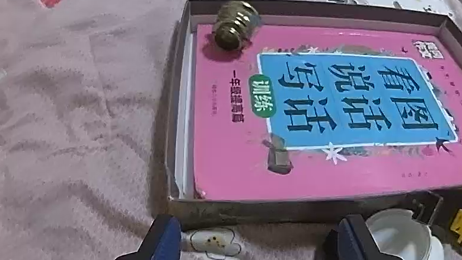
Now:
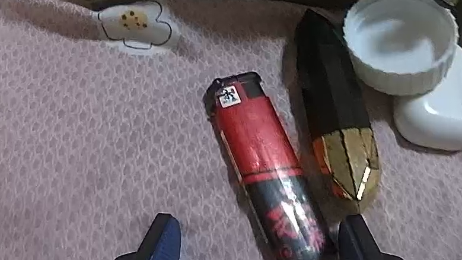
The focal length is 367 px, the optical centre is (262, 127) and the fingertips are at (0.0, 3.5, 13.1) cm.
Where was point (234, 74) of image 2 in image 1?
out of view
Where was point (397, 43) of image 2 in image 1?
[392, 246]
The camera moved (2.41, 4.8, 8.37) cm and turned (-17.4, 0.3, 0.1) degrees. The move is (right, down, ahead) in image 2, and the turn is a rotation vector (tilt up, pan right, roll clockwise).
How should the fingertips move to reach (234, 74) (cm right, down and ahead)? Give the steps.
In image 1: out of view, so can't triangulate
Depth by eye ≈ 15.2 cm
Right of the camera = (x - centre x) · depth / focal length = (234 - 262) · 15.2 / 367 = -1.2 cm
Down from the camera = (y - centre y) · depth / focal length = (74 - 127) · 15.2 / 367 = -2.2 cm
Offset = (right, down, depth) - fingertips = (-1.2, -2.2, 15.2) - (0.0, 3.5, 13.1) = (-1.2, -5.7, 2.1) cm
Between the fingers? no
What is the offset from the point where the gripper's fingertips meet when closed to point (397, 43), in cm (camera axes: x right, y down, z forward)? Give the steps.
In image 1: (392, 246)
Lens distortion: too large to triangulate
Depth by eye ≈ 14.8 cm
Right of the camera ≈ 5.8 cm
Down from the camera ≈ -3.6 cm
Offset = (right, down, depth) - fingertips = (5.8, -3.6, 14.8) - (0.0, 3.5, 13.1) = (5.8, -7.1, 1.7) cm
Between the fingers? no
